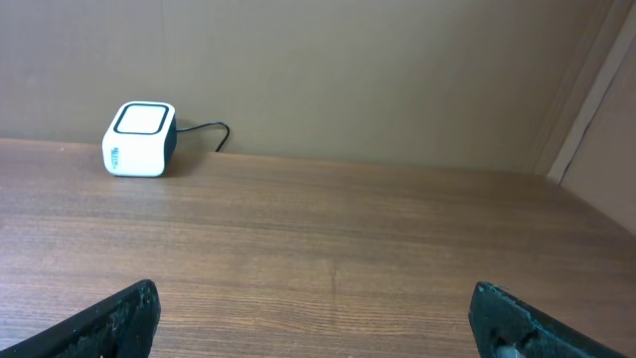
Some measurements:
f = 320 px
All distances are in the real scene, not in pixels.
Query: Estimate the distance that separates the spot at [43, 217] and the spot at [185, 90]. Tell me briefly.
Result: 30 centimeters
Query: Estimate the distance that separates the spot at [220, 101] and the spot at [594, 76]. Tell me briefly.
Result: 70 centimeters
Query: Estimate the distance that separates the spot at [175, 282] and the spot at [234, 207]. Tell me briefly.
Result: 15 centimeters
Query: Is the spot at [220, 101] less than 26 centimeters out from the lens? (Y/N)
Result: N
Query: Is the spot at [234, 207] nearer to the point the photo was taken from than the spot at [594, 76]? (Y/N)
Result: Y
